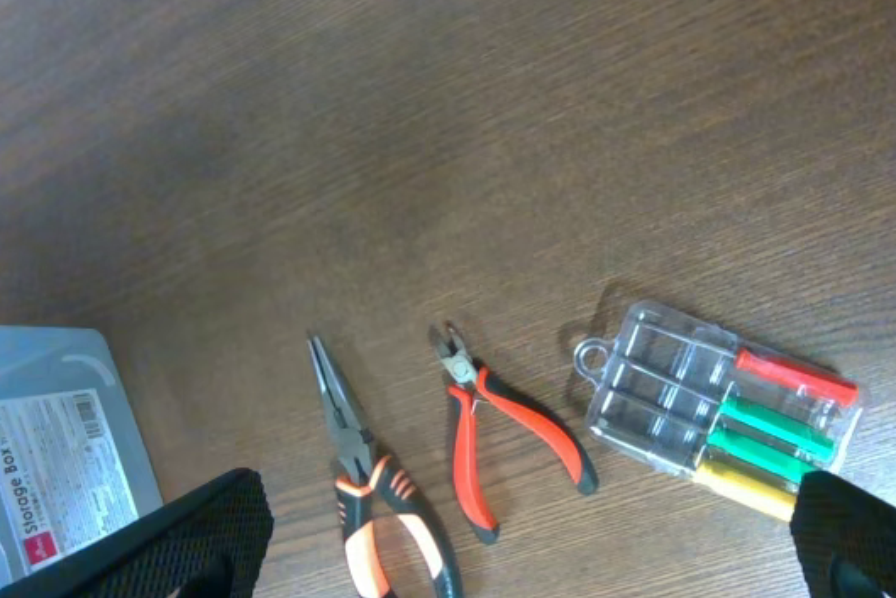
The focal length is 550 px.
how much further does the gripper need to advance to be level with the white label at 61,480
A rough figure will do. 13 centimeters
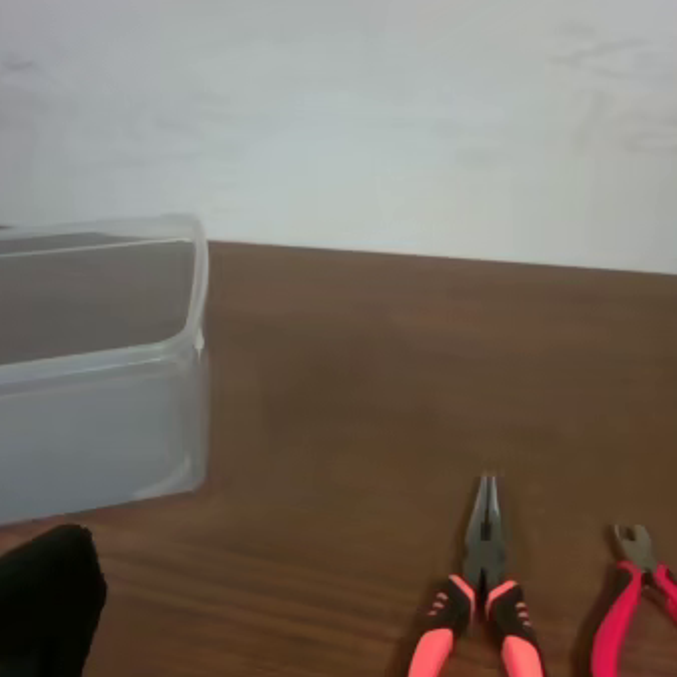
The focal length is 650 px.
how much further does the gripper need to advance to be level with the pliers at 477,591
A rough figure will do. 14 centimeters
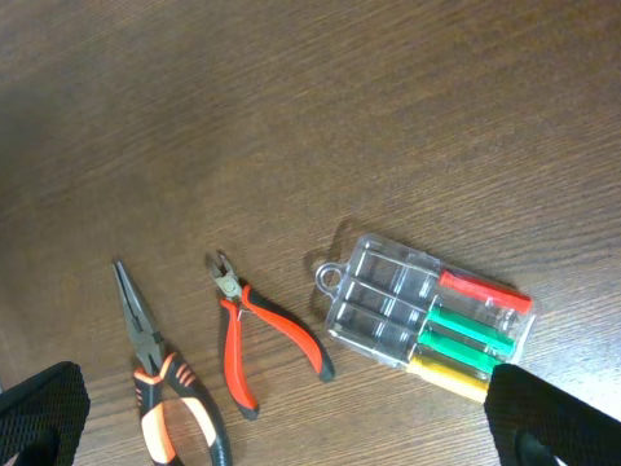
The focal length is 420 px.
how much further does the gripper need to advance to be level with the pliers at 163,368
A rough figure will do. 15 centimeters
